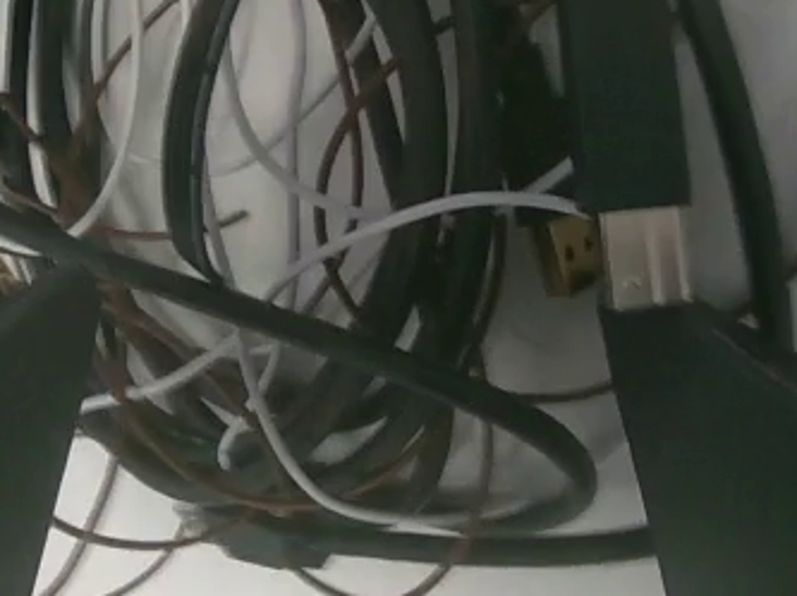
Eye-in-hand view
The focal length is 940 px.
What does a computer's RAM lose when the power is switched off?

The data stored in it

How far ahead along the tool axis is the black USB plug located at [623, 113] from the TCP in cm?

0.8 centimeters

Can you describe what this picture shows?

A tangle of black, white and brown cables lies on a pale surface, with a metal-ended plug at the right and dark gripper fingers at the edges.

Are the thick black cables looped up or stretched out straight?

Looped up

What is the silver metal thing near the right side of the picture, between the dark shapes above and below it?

It is the metal end of a USB plug.

